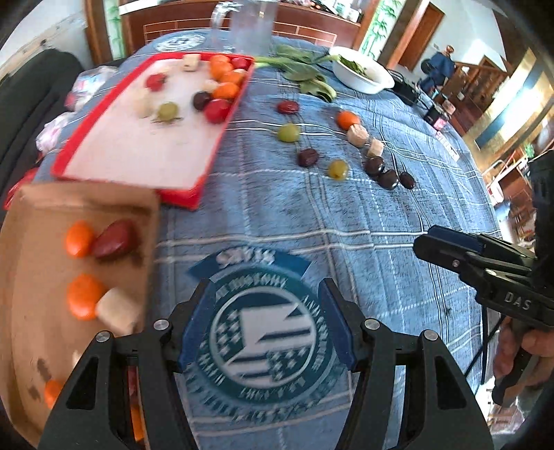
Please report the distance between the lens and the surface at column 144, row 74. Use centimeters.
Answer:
I'd estimate 25.6cm.
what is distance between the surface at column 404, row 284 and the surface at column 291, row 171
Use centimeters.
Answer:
It's about 17.6cm.
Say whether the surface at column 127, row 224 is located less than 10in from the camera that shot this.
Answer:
yes
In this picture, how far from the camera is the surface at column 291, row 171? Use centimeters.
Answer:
Estimated at 21.8cm.
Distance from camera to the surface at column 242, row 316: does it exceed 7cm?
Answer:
yes
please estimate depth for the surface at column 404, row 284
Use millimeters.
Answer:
Around 191mm.
